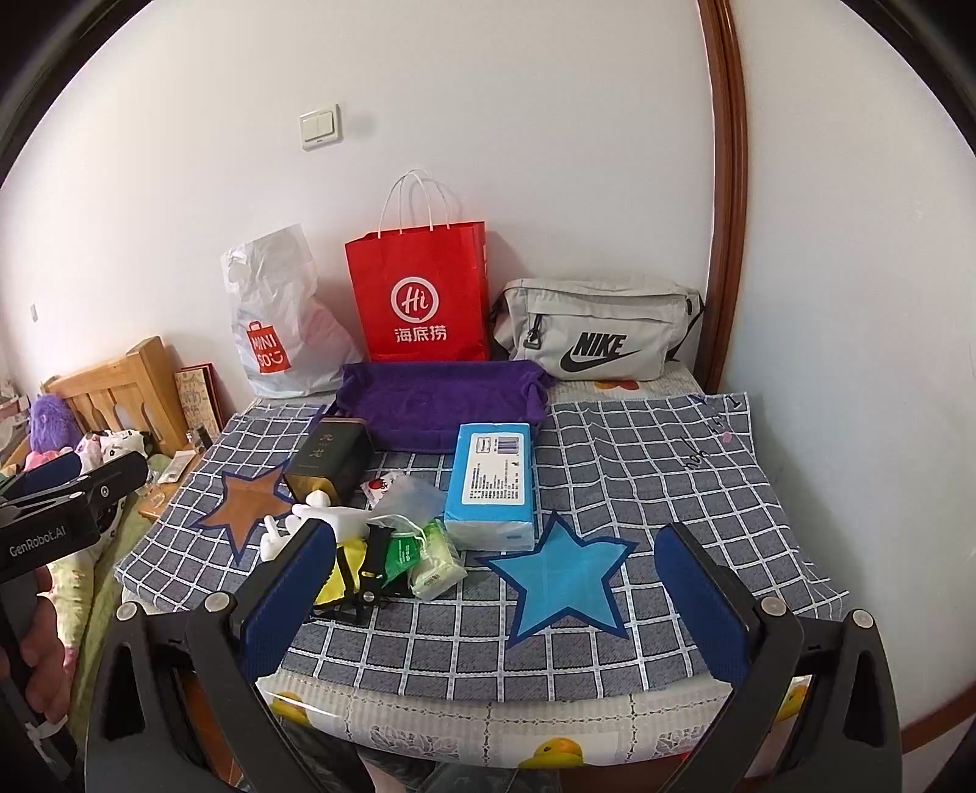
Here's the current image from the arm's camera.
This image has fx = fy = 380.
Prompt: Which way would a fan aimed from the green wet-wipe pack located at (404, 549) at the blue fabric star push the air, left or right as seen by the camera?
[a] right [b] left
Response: a

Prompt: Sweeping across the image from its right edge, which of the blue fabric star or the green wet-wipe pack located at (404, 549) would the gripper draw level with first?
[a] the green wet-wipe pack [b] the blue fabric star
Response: b

